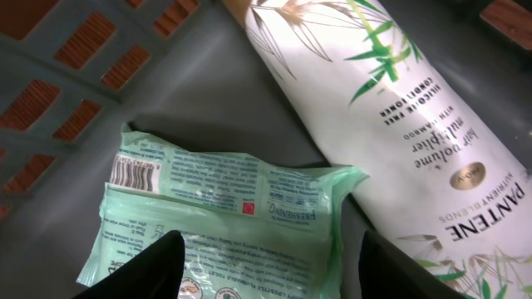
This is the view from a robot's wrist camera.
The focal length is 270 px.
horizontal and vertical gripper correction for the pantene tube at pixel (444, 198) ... 0.064 meters right and 0.015 meters up
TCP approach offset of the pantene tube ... 0.007 meters
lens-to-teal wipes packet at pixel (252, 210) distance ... 0.118 meters
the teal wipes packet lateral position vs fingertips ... 0.005 meters left
